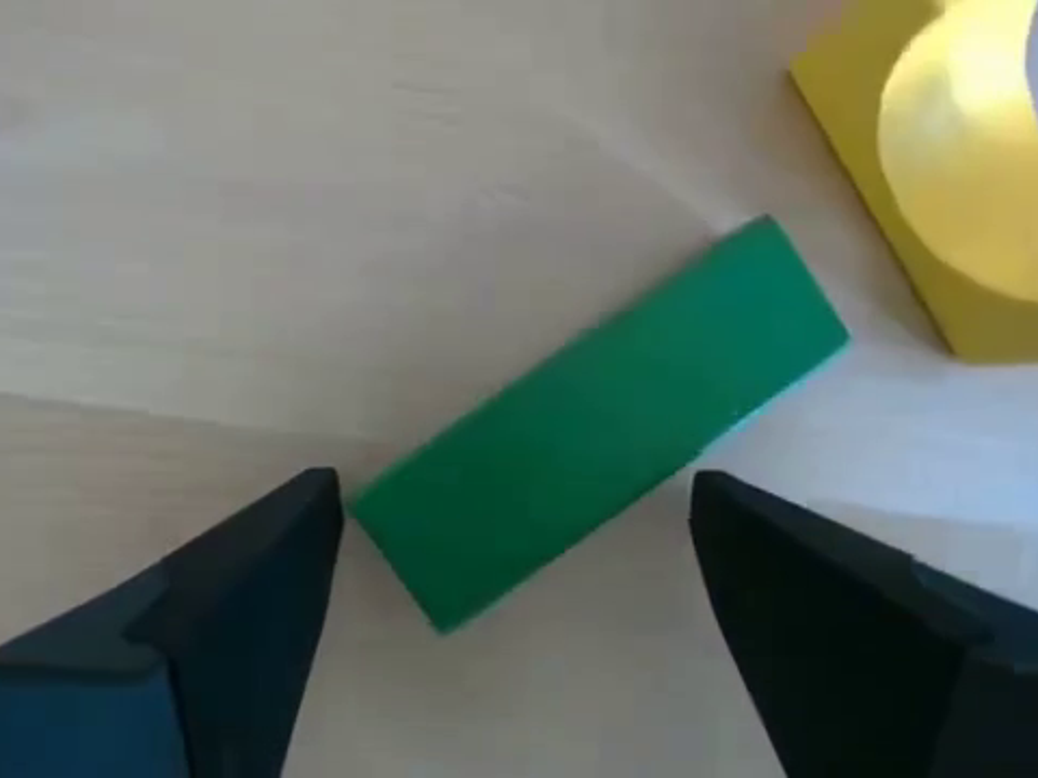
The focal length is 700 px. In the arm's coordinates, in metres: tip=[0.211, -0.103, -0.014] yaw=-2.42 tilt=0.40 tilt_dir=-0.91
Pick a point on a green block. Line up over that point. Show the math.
Green block: at (602, 422)
Going straight down, the gripper lands at: (525, 500)
Offset right in the picture ≈ 0.011 m
Offset up in the picture ≈ 0.012 m
Picture right, in the arm's axes = (cos(yaw), sin(yaw)) = (cos(-2.42), sin(-2.42)) = (-0.751, -0.661)
Picture up, in the arm's axes = (-sin(yaw), cos(yaw)) = (0.661, -0.751)
Move = offset right × picture right + offset up × picture up = 0.011 × (-0.751, -0.661) + 0.012 × (0.661, -0.751) = (0.000, -0.016) m
Goal = tip + move = (0.211, -0.103) + (0.000, -0.016) = (0.211, -0.119) m
Distance to move = √(0.000² + (-0.016)²) = 0.016 m
Lined up before the move (within 0.02 m)? 0.016 < 0.02, so yes
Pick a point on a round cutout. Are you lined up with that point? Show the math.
Round cutout: at (1023, 269)
Going straight down, the gripper lands at: (525, 500)
Offset right in the picture ≈ 0.072 m
Offset up in the picture ≈ 0.035 m
Picture right, in the arm's axes = (cos(yaw), sin(yaw)) = (cos(-2.42), sin(-2.42)) = (-0.751, -0.661)
Picture up, in the arm's axes = (-sin(yaw), cos(yaw)) = (0.661, -0.751)
Move = offset right × picture right + offset up × picture up = 0.072 × (-0.751, -0.661) + 0.035 × (0.661, -0.751) = (-0.031, -0.074) m
Goal = tip + move = (0.211, -0.103) + (-0.031, -0.074) = (0.180, -0.177) m
Distance to move = √((-0.031)² + (-0.074)²) = 0.080 m
Lined up (within 0.02 m)? 0.080 ≥ 0.02, so no
